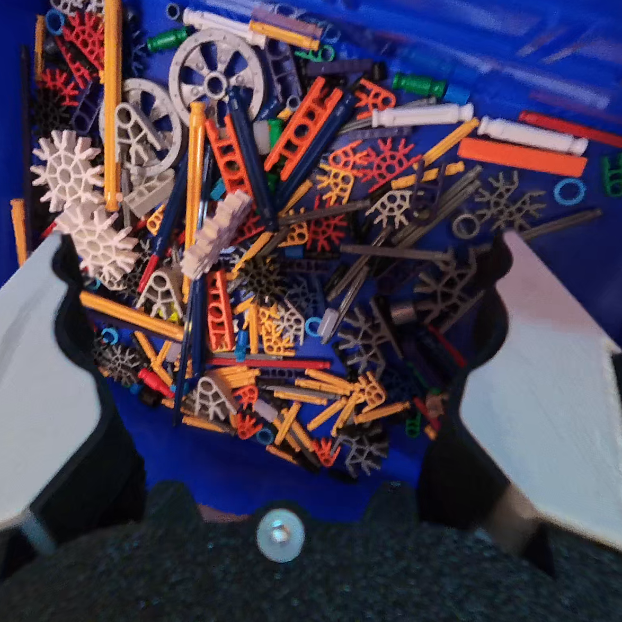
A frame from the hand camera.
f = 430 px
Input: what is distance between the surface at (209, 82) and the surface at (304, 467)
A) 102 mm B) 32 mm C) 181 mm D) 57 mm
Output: C
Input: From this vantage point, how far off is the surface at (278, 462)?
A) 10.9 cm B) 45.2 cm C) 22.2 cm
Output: C
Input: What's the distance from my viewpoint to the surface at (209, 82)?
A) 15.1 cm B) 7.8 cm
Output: A
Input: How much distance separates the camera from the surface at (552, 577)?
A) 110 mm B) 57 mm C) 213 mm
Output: B
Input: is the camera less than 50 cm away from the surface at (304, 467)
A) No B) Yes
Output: B
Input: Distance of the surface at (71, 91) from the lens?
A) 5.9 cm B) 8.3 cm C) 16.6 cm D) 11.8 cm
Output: C
